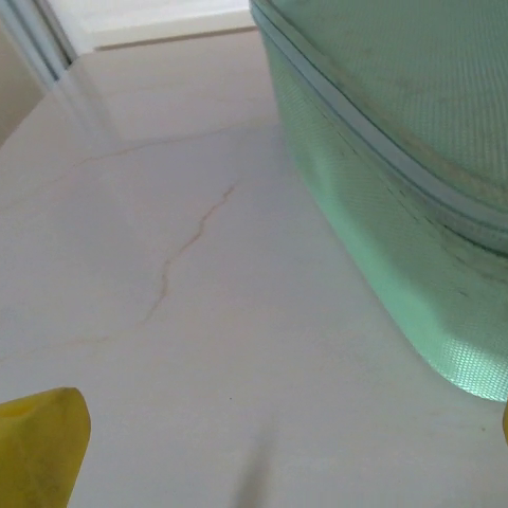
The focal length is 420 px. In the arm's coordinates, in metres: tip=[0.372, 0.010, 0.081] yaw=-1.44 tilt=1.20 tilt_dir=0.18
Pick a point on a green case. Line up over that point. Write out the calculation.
Green case: pixel (456, 191)
Where the gripper would land: (322, 479)
Offset right in the picture ~ 0.042 m
Offset up in the picture ~ 0.038 m
Picture right, in the arm's axes = (cos(yaw), sin(yaw)) = (cos(-1.44), sin(-1.44)) = (0.130, -0.991)
Picture up, in the arm's axes = (-sin(yaw), cos(yaw)) = (0.991, 0.130)
Move = offset right * picture right + offset up * picture up = 0.042 * (0.130, -0.991) + 0.038 * (0.991, 0.130) = (0.043, -0.037) m
Target = tip + move = (0.372, 0.010) + (0.043, -0.037) = (0.415, -0.027) m
Distance to move = sqrt(0.043**2 + (-0.037)**2) = 0.057 m
Lined up to begin with (within 0.02 m)? 0.057 >= 0.02, so no
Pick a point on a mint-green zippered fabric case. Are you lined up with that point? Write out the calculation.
Mint-green zippered fabric case: pixel (456, 159)
Where the gripper would land: (322, 479)
Offset right in the picture ~ 0.045 m
Offset up in the picture ~ 0.048 m
Picture right, in the arm's axes = (cos(yaw), sin(yaw)) = (cos(-1.44), sin(-1.44)) = (0.130, -0.991)
Picture up, in the arm's axes = (-sin(yaw), cos(yaw)) = (0.991, 0.130)
Move = offset right * picture right + offset up * picture up = 0.045 * (0.130, -0.991) + 0.048 * (0.991, 0.130) = (0.053, -0.038) m
Target = tip + move = (0.372, 0.010) + (0.053, -0.038) = (0.425, -0.028) m
Distance to move = sqrt(0.053**2 + (-0.038)**2) = 0.065 m
Lined up (within 0.02 m)? 0.065 >= 0.02, so no
